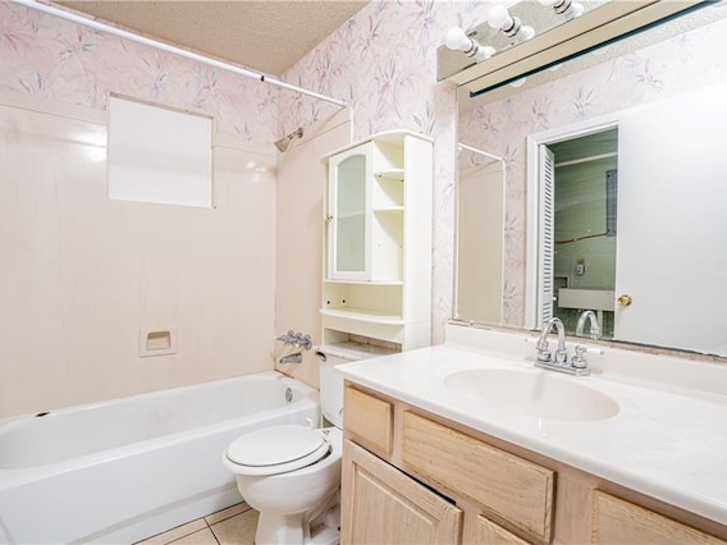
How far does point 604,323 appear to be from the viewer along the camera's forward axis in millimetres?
1104

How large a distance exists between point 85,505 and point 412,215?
1.62 m

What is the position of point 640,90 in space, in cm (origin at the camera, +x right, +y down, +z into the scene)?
(77, -51, 105)

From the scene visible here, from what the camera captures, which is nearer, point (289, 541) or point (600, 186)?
point (600, 186)

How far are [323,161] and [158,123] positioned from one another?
111cm

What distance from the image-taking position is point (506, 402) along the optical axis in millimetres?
1171

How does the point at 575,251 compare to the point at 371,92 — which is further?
the point at 371,92

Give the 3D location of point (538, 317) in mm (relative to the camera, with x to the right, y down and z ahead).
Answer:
(582, 152, 1264)

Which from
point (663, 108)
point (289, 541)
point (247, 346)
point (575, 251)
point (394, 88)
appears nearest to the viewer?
point (663, 108)

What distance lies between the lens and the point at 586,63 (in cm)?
116

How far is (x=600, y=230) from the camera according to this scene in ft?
3.68

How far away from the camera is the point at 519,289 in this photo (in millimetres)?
1321

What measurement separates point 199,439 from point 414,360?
3.36 ft

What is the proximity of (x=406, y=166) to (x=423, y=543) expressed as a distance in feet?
4.01

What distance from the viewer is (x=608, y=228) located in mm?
1104

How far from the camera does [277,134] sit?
8.64 ft

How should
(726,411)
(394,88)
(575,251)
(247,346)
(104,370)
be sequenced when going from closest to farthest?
(726,411), (575,251), (394,88), (104,370), (247,346)

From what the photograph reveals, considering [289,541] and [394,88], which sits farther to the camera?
[394,88]

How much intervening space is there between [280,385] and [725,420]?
2.07 metres

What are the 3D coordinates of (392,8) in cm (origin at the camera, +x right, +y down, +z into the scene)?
(13, -121, 174)

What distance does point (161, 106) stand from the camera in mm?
2225

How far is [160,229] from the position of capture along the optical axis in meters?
2.20

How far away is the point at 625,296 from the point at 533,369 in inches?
13.0
